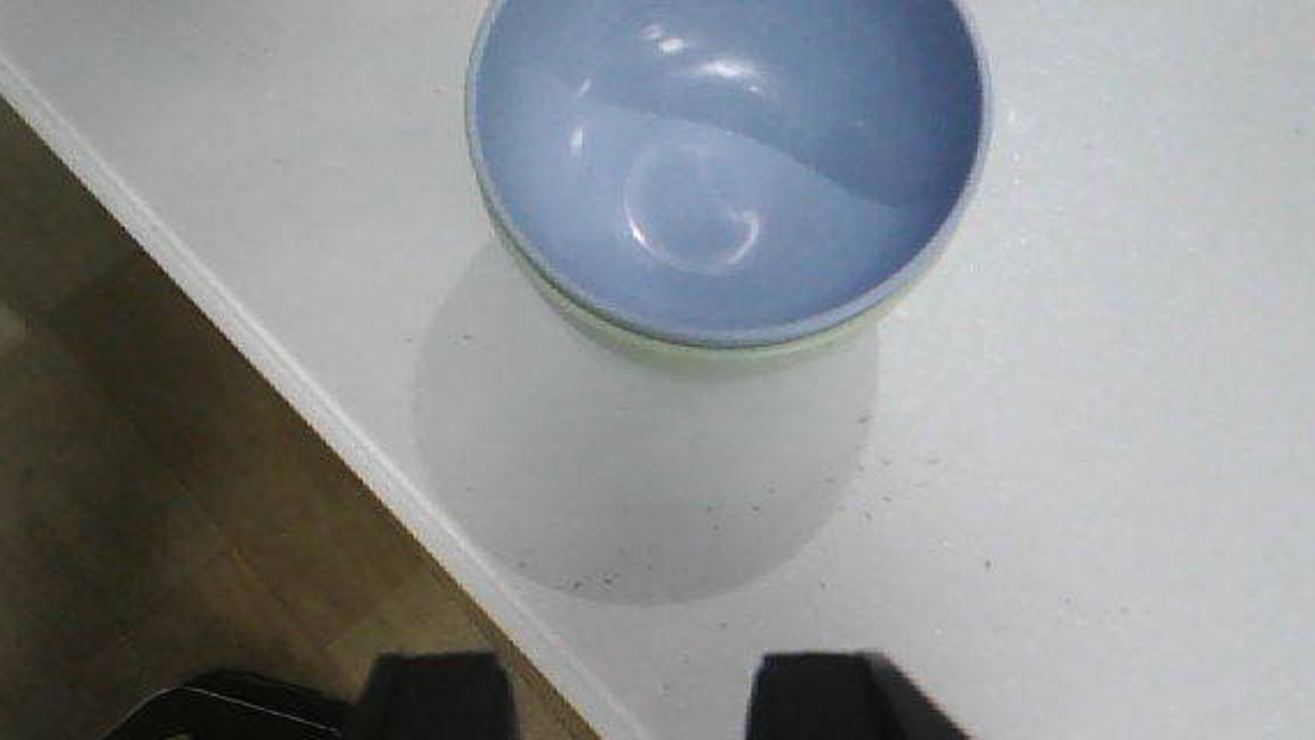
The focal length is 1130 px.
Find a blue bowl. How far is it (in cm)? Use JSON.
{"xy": [724, 102], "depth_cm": 35.8}
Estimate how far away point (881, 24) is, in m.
0.328
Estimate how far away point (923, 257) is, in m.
0.278
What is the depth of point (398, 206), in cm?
37.0
